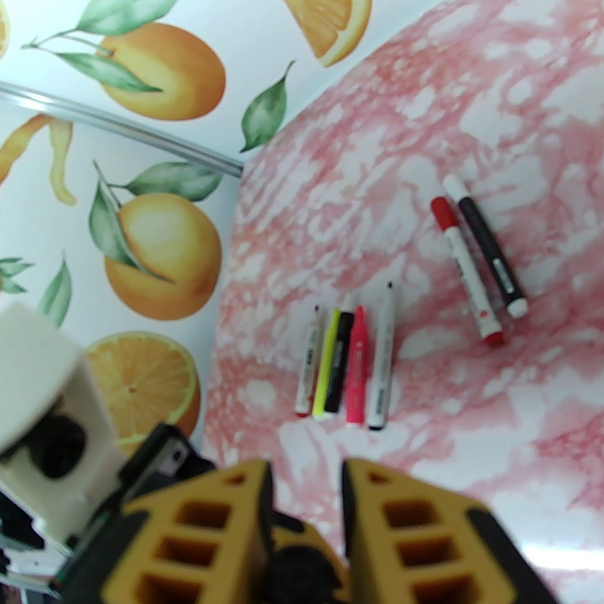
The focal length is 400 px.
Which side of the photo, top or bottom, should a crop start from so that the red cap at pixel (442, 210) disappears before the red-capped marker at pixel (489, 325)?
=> Top
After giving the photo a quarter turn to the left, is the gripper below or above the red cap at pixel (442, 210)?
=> Below
